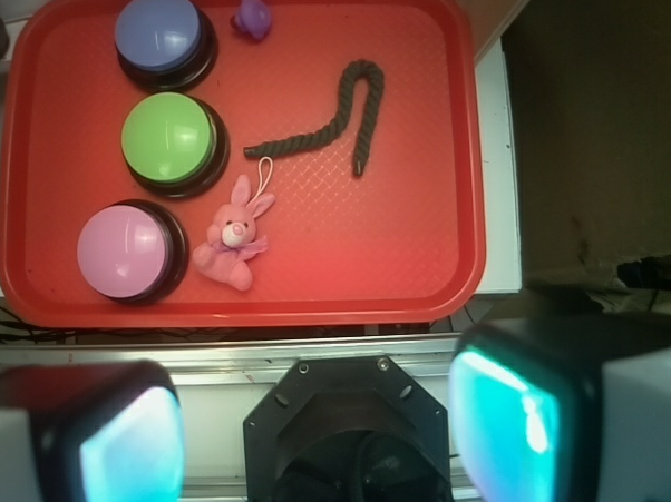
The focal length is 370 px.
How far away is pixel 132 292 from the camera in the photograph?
258mm

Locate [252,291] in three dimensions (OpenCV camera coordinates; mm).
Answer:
(-67, 33, 297)

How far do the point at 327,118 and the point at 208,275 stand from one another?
0.166 meters

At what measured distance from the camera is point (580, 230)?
325mm

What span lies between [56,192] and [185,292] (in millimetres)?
144

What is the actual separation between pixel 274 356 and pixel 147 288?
0.355ft

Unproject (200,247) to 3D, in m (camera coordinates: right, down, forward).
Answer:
(-0.104, -0.003, 0.278)

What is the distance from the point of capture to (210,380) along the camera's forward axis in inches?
10.97

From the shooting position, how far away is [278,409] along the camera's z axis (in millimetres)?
259

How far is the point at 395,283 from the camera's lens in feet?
1.014

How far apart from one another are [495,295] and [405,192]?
119 millimetres

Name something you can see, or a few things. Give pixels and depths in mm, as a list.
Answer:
- purple button [156,31]: 278 mm
- pink button [124,252]: 257 mm
- green button [167,137]: 270 mm
- pink plush rabbit [233,237]: 271 mm
- red tray [425,204]: 318 mm

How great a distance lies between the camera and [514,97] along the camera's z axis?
0.330 metres

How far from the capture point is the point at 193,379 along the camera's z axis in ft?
0.910

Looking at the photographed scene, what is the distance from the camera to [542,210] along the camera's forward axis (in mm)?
327
